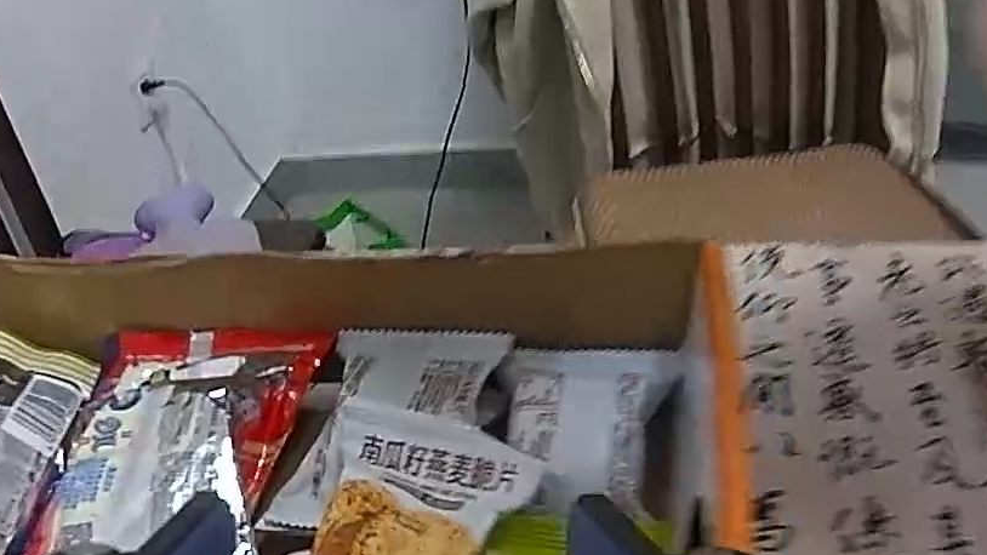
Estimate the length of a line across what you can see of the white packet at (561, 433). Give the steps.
Physical span ≈ 4.2 cm
Edges: (506, 433), (644, 433)
Span in the image = 644 - 506 = 138 px
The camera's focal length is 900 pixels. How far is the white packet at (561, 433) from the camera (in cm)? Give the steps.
Distance = focal length · physical span / span in the image = 900 · 4.2 / 138 = 27.4 cm
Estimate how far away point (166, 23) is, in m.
1.496
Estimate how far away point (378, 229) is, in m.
1.348
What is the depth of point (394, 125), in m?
1.746
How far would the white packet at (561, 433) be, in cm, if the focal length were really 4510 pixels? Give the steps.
Distance = focal length · physical span / span in the image = 4510 · 4.2 / 138 = 137.3 cm
